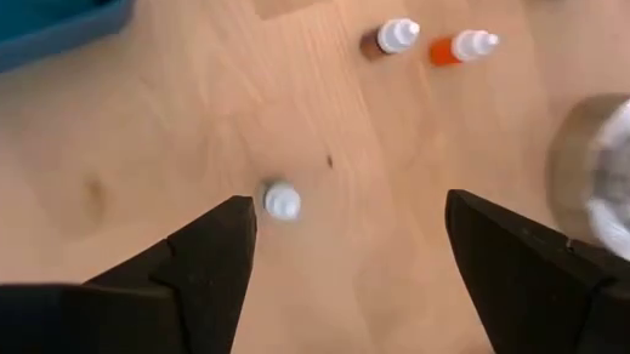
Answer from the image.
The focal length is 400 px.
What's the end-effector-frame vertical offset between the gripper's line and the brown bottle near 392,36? Up 32 millimeters
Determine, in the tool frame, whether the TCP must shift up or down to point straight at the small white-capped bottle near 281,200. Down
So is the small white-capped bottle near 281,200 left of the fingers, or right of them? Left
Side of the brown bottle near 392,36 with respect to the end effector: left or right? Right
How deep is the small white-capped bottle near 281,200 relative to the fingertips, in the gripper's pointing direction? 85 millimeters
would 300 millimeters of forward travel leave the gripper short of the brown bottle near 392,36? No
